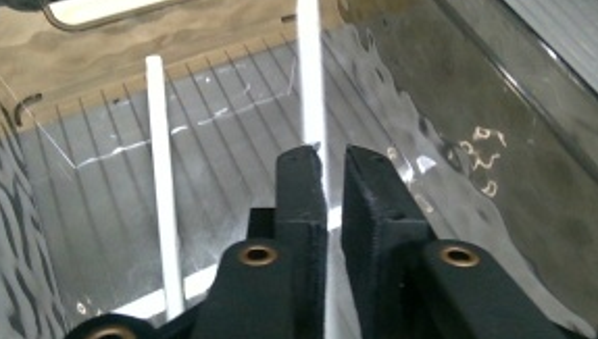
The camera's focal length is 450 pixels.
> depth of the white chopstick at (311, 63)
22.1 centimetres
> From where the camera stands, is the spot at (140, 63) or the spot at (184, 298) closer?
The spot at (184, 298)
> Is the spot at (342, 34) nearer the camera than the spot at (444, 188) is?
No
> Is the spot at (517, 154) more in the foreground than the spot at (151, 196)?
Yes
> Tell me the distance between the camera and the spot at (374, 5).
18.7 centimetres
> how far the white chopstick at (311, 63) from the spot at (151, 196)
9.9 centimetres
